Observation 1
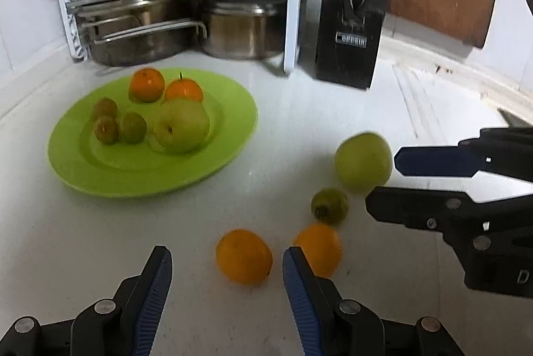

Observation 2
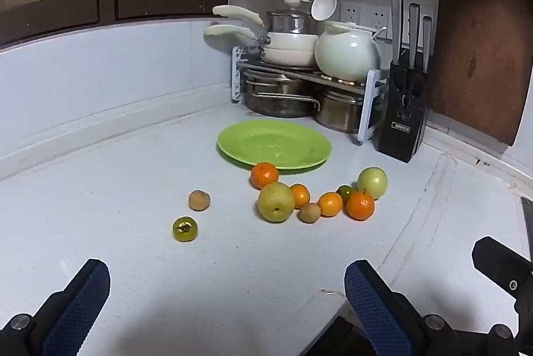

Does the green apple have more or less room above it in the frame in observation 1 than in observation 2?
Less.

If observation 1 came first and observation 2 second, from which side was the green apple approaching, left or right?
Left.

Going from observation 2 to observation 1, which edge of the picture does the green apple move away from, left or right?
Right.

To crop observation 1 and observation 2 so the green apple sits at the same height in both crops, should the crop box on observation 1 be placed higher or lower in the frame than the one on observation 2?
Higher.

